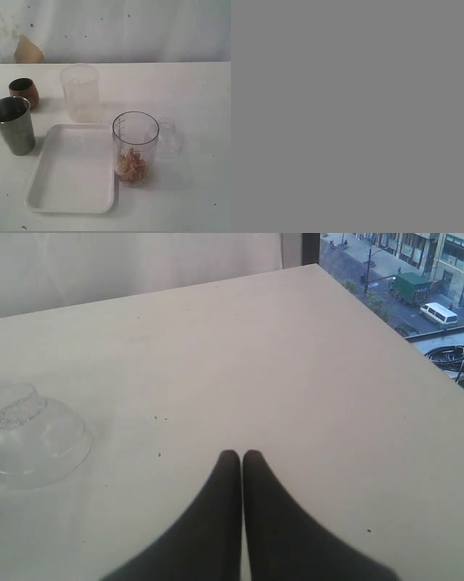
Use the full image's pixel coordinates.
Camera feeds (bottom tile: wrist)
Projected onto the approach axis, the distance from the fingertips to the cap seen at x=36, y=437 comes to 20.4 cm.
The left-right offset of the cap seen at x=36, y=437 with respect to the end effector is 18.2 cm to the left.
